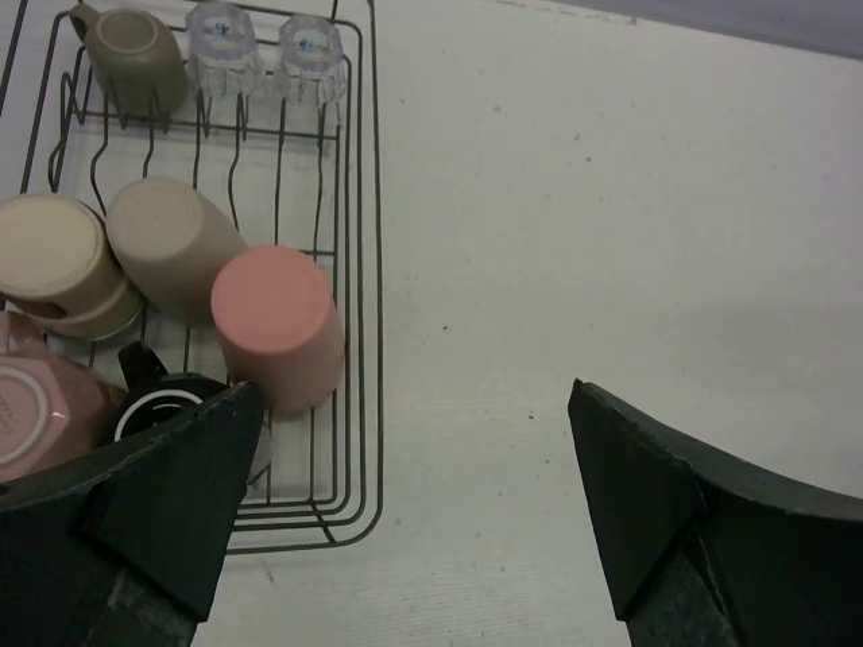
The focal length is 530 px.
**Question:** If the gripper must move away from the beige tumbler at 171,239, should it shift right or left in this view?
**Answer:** right

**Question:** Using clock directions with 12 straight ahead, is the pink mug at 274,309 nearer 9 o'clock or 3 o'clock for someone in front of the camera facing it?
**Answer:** 3 o'clock

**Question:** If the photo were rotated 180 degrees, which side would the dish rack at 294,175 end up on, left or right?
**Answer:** right

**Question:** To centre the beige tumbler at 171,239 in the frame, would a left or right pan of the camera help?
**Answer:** left

